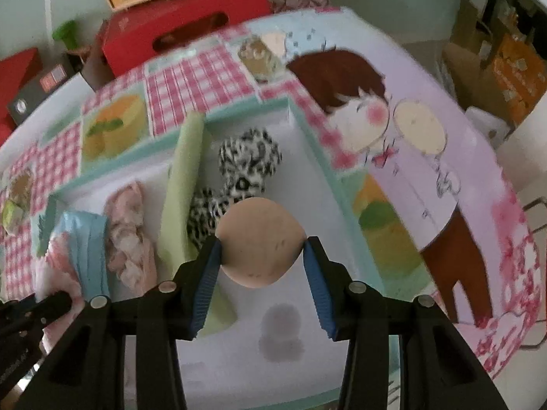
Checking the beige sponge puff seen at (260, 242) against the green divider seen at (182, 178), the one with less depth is the beige sponge puff.
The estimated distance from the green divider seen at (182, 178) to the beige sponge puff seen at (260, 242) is 3 in.
